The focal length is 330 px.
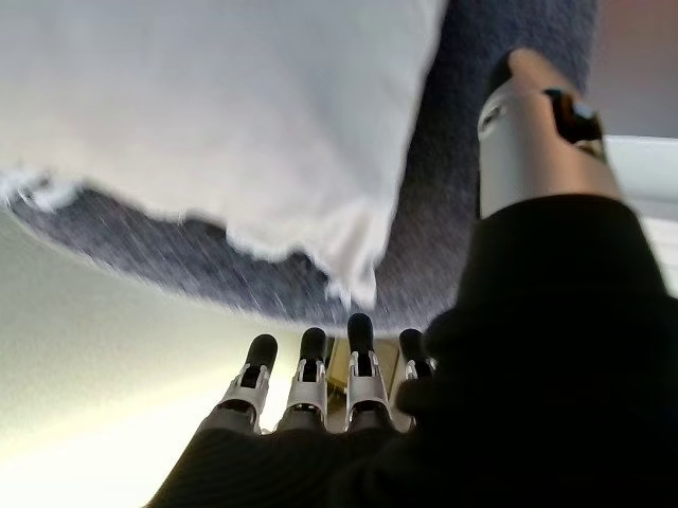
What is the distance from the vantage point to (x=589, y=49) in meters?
0.358

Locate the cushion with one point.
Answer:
(213, 105)

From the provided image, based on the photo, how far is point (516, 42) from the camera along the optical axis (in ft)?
1.199

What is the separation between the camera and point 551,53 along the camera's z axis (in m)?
0.362
